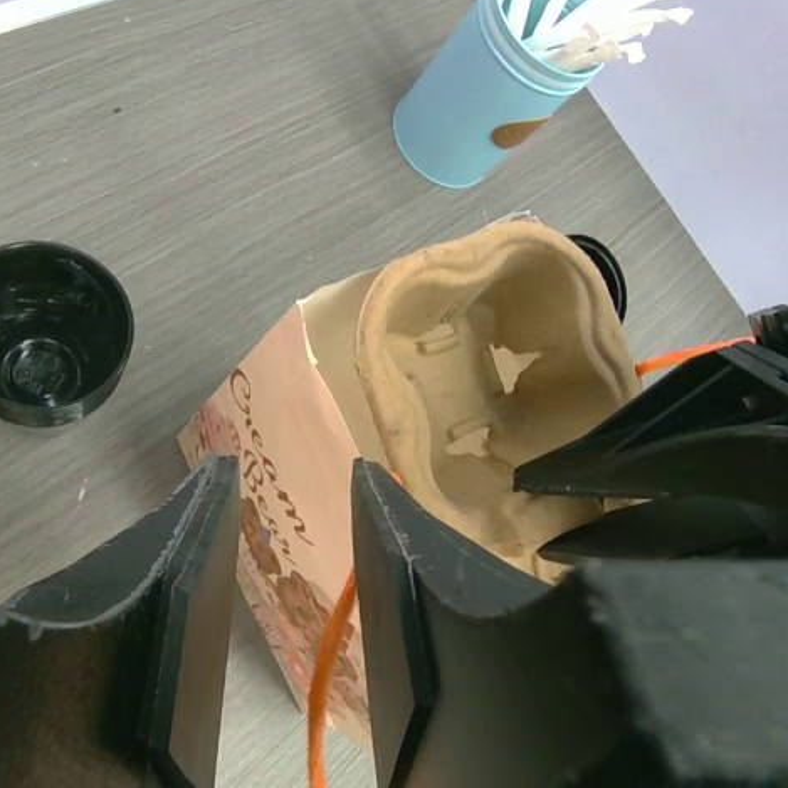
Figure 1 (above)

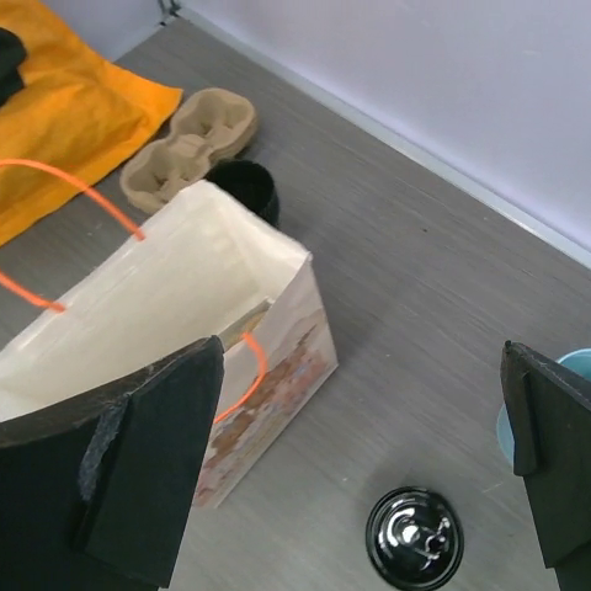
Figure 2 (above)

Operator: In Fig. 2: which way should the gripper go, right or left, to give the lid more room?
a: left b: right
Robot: a
